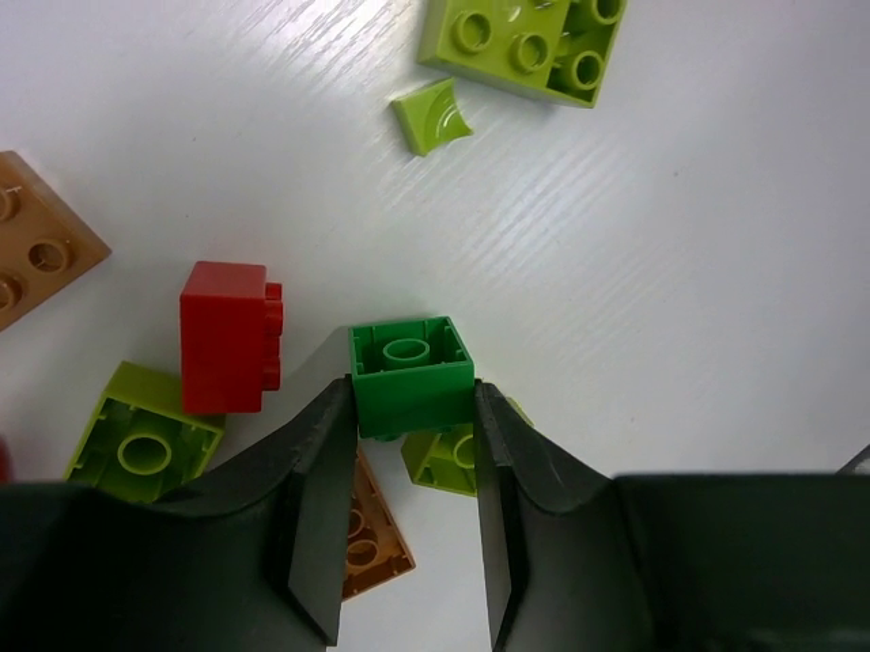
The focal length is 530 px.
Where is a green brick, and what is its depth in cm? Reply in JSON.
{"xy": [412, 367], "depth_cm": 14.4}
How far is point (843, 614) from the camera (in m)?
0.028
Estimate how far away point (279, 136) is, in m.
0.143
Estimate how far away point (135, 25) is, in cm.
12.6
